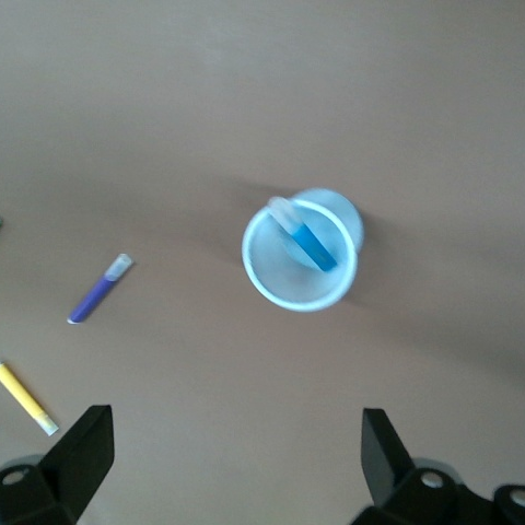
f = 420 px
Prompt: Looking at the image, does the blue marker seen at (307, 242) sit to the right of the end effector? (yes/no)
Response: yes

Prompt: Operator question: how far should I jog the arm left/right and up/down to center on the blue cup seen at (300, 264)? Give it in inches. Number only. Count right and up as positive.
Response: [+1.7, +1.1]

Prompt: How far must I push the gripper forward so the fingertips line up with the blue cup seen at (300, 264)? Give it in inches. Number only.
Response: 10.5

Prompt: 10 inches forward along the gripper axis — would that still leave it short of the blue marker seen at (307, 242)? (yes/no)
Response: no

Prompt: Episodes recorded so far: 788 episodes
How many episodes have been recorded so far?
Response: So far, 788 episodes have been recorded.

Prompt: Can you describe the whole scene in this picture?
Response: A camera looks down on a plain greyish-brown surface where a light blue cup holds a blue marker. A purple marker and a yellow one lie to the left of the cup. Two black gripper fingers reach in from the bottom edge.

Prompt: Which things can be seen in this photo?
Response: A cup, several markers and black gripper fingers.

